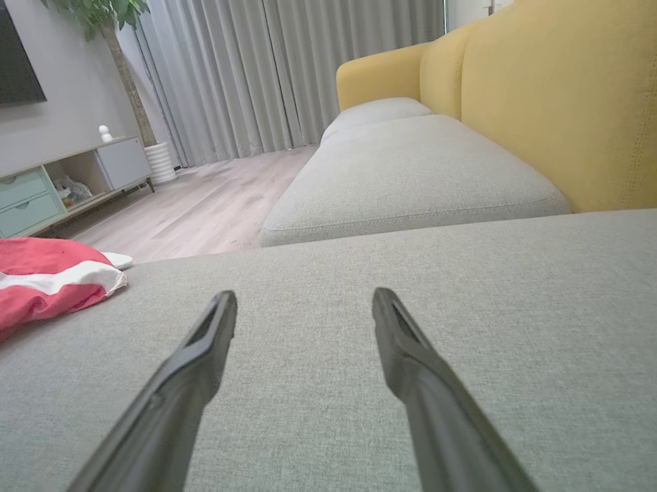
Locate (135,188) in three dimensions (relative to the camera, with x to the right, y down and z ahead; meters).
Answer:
(-1.856, -0.555, 3.151)

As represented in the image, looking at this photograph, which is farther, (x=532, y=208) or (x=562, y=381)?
(x=532, y=208)

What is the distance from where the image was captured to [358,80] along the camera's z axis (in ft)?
8.657

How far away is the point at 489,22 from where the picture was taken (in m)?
1.159

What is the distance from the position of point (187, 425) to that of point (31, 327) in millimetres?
448

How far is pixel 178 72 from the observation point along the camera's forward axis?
3478 mm

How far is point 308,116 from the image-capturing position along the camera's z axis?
11.585 ft

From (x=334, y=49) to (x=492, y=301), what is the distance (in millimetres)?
3534

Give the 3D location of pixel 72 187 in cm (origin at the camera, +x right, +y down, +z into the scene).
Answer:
(-184.3, -42.9, 230.5)

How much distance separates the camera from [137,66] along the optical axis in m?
3.387

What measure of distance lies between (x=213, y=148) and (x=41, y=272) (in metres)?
3.647

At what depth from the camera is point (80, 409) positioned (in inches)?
9.17

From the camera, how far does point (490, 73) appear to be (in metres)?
1.077

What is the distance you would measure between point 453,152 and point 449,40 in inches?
43.29

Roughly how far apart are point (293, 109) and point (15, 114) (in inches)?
90.29

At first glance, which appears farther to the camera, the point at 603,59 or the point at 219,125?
the point at 219,125

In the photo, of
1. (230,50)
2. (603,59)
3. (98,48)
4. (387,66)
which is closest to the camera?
(603,59)

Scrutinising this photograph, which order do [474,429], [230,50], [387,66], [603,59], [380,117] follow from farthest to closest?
[230,50]
[387,66]
[380,117]
[603,59]
[474,429]

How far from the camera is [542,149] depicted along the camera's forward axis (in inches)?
28.97

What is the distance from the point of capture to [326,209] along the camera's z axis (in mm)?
660

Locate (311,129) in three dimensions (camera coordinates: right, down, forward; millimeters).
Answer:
(-187, -1197, 3577)

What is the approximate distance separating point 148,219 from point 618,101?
2311 mm

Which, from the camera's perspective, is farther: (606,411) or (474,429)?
(606,411)
